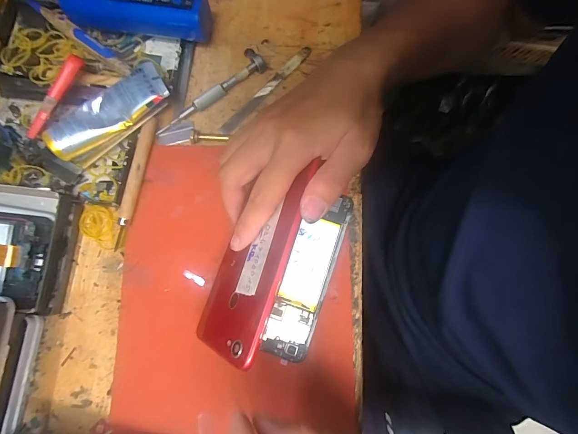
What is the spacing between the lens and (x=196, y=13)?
28.0 cm

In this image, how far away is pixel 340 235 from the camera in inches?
11.14

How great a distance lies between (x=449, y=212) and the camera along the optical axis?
0.333m

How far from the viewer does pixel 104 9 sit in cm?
27.8

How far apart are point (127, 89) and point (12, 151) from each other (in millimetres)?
119

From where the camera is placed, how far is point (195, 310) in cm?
27.5

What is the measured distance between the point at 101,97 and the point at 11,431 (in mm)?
284

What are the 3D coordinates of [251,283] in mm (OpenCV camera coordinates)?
(-27, 47, 220)

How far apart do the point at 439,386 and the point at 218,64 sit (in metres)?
0.445

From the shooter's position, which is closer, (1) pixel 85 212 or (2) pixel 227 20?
(1) pixel 85 212

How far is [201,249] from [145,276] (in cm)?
5.4

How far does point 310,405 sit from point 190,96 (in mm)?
307

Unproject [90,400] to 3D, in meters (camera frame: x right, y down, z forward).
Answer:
(-0.168, 0.155, 0.266)

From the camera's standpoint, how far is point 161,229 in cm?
28.9

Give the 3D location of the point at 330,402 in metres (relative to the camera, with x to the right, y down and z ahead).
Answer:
(0.035, 0.155, 0.263)

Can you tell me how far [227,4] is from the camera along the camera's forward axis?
335 millimetres

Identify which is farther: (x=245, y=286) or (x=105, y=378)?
(x=105, y=378)

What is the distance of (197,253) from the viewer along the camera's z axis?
28.7 cm

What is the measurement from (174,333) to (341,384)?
151 millimetres

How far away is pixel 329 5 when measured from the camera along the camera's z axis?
0.337 meters

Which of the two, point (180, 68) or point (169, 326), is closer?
point (169, 326)

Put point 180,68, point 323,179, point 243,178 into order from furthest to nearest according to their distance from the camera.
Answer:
point 180,68 → point 243,178 → point 323,179

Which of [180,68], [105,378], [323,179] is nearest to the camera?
[323,179]
